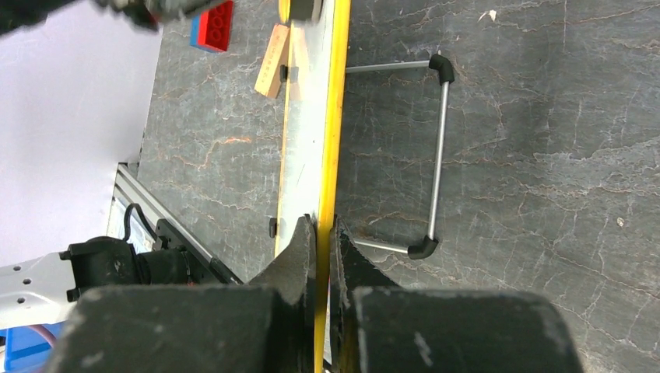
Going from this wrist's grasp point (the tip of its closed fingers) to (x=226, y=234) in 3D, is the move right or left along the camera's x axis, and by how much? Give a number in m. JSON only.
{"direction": "left", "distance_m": 0.130}

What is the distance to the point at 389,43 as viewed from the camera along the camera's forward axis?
0.943 ft

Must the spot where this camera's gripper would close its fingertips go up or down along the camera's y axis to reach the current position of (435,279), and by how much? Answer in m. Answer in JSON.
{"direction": "down", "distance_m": 0.055}

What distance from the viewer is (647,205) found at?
0.611 ft

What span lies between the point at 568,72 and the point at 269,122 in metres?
0.278

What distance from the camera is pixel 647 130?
0.186 metres

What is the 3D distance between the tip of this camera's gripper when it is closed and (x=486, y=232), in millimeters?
146

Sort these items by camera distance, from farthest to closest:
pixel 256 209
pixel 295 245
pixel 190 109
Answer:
pixel 190 109, pixel 256 209, pixel 295 245

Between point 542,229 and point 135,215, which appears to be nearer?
point 542,229

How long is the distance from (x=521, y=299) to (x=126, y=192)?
0.722 meters

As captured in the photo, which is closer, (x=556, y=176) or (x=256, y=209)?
(x=556, y=176)

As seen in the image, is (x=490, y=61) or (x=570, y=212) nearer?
(x=570, y=212)

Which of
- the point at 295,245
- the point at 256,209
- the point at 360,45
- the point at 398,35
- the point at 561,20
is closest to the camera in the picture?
the point at 295,245

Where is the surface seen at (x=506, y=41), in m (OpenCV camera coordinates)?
(0.123, -0.101, 0.231)

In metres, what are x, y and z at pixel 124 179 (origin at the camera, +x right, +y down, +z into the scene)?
(-0.388, -0.015, 0.637)

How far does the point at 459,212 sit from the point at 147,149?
53.6 centimetres

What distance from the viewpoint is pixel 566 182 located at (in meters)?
0.209

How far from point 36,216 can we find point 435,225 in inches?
27.19

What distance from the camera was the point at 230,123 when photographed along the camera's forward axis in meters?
0.428

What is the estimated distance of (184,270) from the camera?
46.1cm

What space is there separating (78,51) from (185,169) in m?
0.278

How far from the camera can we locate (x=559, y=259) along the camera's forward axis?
0.694 ft

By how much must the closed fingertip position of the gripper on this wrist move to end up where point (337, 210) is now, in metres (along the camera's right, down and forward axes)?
(0.010, 0.005, 0.172)

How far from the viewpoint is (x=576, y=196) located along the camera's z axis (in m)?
0.206

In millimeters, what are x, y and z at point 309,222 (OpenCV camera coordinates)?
(-8, 14, 135)

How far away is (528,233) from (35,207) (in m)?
0.746

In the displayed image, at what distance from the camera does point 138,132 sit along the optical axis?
2.168 ft
